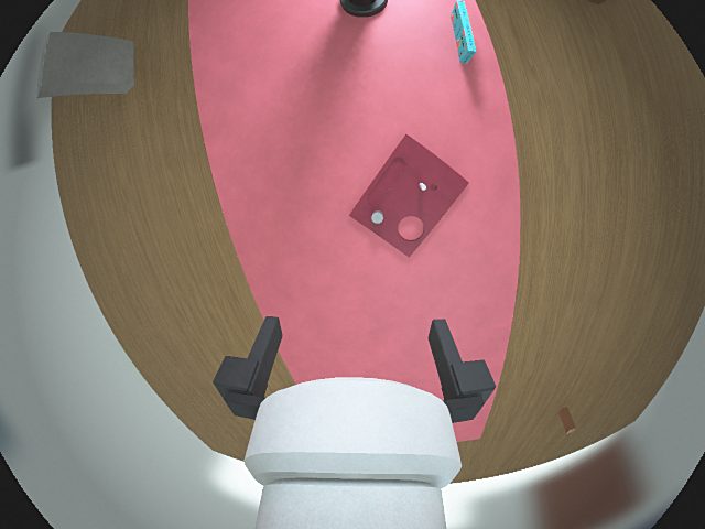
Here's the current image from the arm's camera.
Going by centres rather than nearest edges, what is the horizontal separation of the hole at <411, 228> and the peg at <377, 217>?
about 0.068 meters

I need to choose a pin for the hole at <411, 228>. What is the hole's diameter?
about 0.050 meters

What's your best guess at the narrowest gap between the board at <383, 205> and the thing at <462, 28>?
about 0.183 meters

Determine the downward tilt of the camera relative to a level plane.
about 64°

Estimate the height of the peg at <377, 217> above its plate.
about 0.017 meters

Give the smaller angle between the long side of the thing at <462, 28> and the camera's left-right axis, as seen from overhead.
about 84°

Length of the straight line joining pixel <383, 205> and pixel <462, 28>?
about 0.366 meters

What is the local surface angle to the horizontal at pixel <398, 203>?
about 0°

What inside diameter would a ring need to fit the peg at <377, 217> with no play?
about 0.021 meters

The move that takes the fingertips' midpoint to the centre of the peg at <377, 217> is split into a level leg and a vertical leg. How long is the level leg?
about 0.014 meters

